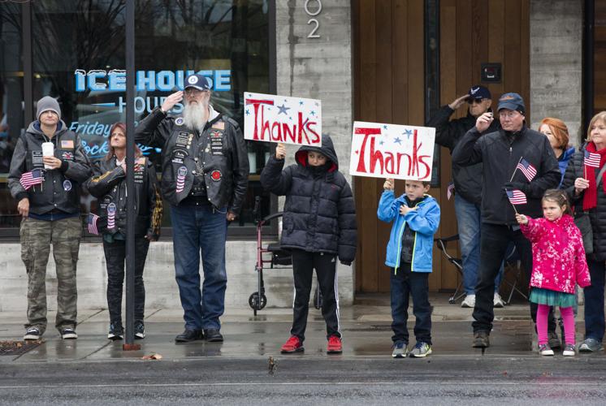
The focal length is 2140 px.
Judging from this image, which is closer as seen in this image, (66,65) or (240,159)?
(240,159)

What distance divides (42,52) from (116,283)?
496 centimetres

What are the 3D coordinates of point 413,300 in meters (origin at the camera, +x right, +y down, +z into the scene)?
(0.90, 0.79, 17.37)

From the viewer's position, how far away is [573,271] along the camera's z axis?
1702cm

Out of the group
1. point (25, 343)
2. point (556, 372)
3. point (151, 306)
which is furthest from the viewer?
point (151, 306)

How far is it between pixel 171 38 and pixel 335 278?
6.53 m

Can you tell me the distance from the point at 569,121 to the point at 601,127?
5617 millimetres

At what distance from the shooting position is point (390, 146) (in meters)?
17.7

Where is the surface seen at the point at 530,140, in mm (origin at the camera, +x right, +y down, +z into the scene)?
(1859, -509, 17547)

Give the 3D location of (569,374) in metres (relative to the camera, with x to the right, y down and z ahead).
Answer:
(2.00, 1.29, 16.08)

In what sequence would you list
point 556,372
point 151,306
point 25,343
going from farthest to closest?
point 151,306
point 25,343
point 556,372

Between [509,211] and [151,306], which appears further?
[151,306]

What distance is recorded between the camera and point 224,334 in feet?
65.2

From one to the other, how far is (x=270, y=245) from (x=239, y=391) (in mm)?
6912

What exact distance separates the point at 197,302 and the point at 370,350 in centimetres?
197

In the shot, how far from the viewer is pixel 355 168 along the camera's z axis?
17.8 meters

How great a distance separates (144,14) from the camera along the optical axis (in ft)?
78.2

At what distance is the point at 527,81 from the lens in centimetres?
2452

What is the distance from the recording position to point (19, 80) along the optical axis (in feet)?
78.6

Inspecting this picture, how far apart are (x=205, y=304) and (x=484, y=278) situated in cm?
274

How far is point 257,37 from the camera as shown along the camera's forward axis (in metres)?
23.6

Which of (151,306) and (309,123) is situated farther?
(151,306)

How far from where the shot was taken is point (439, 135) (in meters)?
22.7
